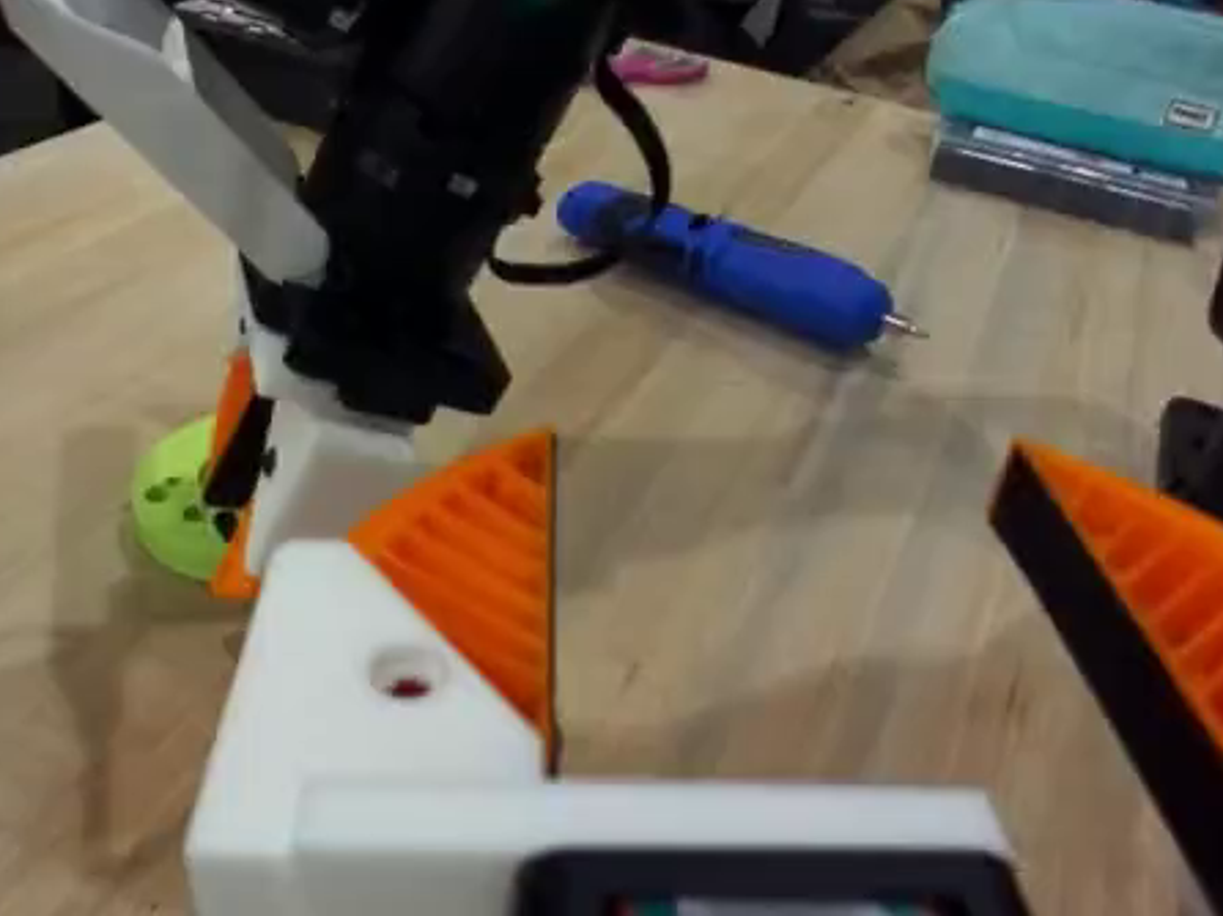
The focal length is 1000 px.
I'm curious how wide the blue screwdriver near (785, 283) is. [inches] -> 1.7
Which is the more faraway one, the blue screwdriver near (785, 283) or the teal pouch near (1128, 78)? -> teal pouch
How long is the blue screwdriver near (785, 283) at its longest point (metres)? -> 0.221
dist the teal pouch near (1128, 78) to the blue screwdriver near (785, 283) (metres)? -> 0.406
